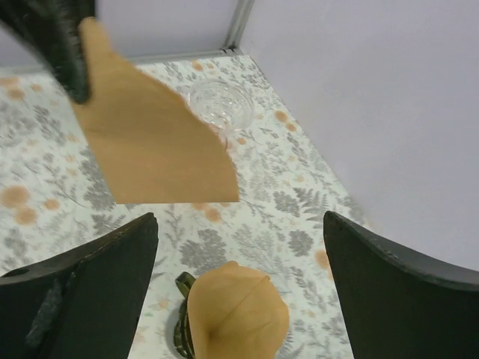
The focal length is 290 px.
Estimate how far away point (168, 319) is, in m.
0.46
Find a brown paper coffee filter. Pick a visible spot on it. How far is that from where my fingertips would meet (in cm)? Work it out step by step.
Where the fingertips would meet: at (238, 220), depth: about 14.9 cm
Brown paper coffee filter: at (159, 155), depth: about 16.5 cm
Ahead = object depth - fingertip depth = 16.5 - 14.9 = 1.6 cm
Right of the fingertips: about -4.5 cm
Down from the fingertips: about -3.5 cm
Total distance = sqrt(ahead^2 + right^2 + down^2) = sqrt(1.6^2 + (-4.5)^2 + (-3.5)^2) = 5.9 cm
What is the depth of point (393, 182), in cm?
63.5
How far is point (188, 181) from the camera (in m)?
0.18
